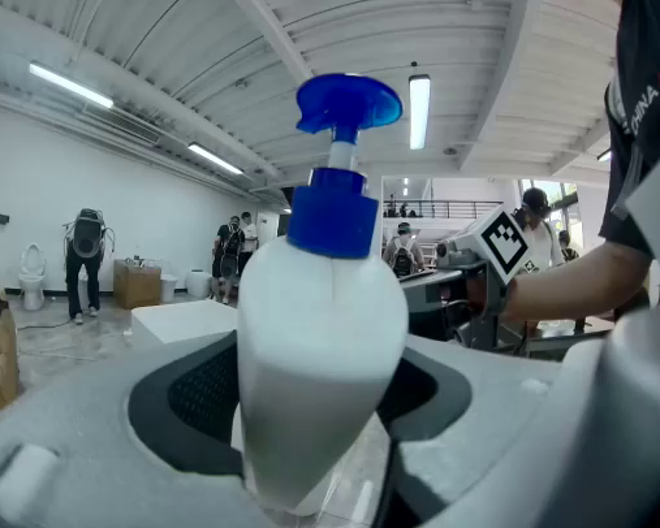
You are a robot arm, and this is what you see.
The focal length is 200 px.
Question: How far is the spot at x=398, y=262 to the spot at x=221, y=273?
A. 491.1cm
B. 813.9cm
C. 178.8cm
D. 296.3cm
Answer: D.

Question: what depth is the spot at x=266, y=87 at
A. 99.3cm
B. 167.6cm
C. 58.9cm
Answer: B.

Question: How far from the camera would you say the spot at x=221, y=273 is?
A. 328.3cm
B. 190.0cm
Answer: A.

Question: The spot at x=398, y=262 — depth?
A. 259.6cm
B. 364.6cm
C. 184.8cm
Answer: A.

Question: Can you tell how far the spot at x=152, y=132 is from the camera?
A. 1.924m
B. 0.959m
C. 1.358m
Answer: A.

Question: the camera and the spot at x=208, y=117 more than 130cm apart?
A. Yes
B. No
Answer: A.

